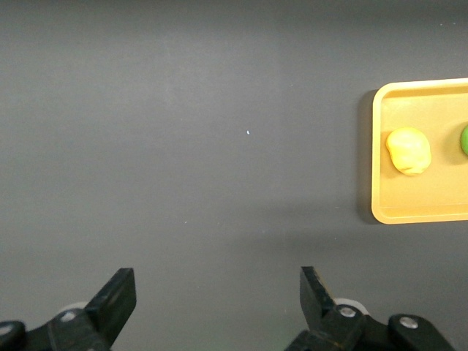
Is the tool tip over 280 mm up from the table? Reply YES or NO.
YES

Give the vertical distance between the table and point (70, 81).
Roughly 0 mm

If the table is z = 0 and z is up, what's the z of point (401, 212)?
Roughly 20 mm

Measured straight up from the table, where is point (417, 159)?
Roughly 49 mm

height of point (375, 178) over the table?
Roughly 22 mm

